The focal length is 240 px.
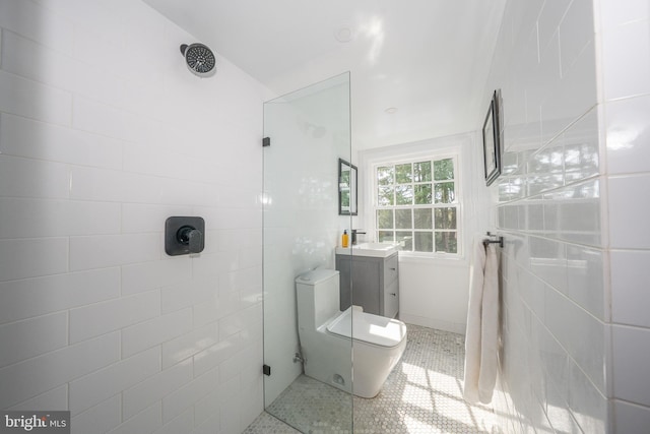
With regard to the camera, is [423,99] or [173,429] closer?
[173,429]

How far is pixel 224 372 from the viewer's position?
132 cm

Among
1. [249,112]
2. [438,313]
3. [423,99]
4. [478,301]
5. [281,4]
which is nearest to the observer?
[281,4]

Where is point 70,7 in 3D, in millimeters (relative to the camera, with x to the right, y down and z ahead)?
(-884, -727, 832)

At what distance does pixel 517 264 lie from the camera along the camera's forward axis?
97cm

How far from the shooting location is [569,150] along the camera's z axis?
52 centimetres

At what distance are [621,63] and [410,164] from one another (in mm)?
2646

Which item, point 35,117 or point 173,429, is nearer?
point 35,117

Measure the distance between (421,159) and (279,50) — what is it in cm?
210

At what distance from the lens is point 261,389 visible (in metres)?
1.56

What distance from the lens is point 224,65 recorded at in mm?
1373

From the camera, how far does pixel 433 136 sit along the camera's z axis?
2.68 metres

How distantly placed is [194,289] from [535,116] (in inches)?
59.5

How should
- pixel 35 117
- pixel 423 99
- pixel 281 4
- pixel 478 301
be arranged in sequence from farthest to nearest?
pixel 423 99, pixel 478 301, pixel 281 4, pixel 35 117

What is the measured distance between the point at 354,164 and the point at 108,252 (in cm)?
253

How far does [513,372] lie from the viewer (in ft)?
3.39

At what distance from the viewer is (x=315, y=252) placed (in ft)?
5.84

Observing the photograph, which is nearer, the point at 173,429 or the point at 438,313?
the point at 173,429

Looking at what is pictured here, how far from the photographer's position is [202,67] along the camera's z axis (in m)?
1.12

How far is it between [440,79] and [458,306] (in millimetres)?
2205

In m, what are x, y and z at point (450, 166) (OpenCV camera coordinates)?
(1.43, -0.58, 2.72)

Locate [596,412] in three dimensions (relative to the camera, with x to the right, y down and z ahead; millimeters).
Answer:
(495, 355, 437)

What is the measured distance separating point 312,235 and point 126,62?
130cm
